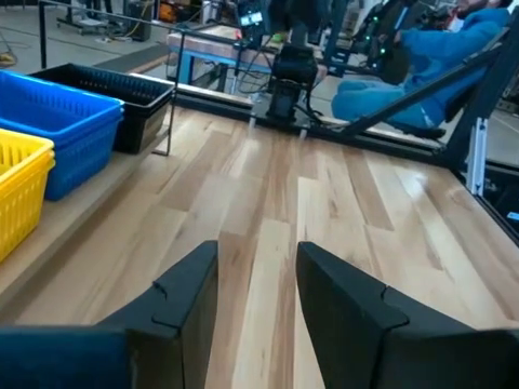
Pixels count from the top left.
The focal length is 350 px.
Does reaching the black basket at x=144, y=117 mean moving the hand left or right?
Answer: left
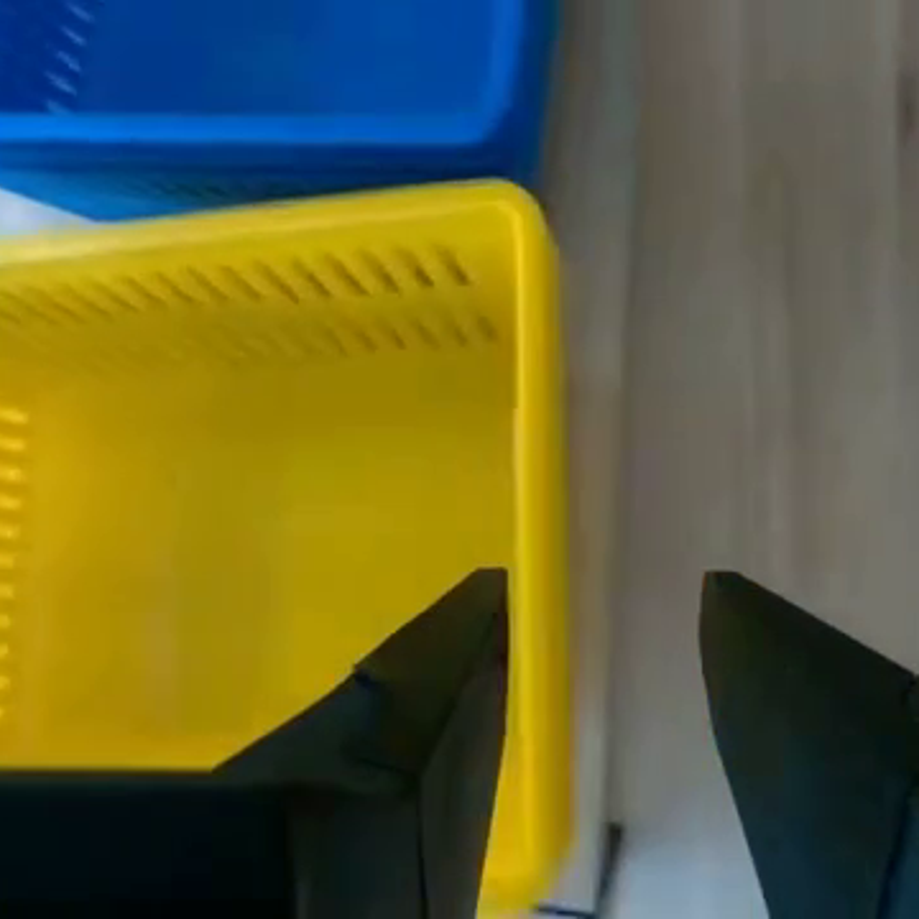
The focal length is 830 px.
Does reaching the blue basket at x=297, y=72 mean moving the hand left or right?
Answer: left
